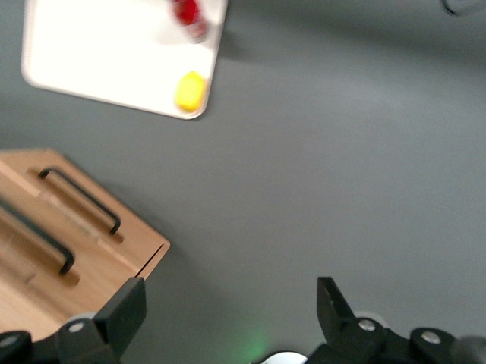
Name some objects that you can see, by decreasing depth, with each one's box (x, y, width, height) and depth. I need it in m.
white tray: [22, 0, 205, 119]; 0.604 m
yellow object: [175, 71, 31, 41]; 0.583 m
red bottle: [172, 0, 36, 42]; 0.463 m
wooden drawer box: [0, 149, 169, 191]; 0.447 m

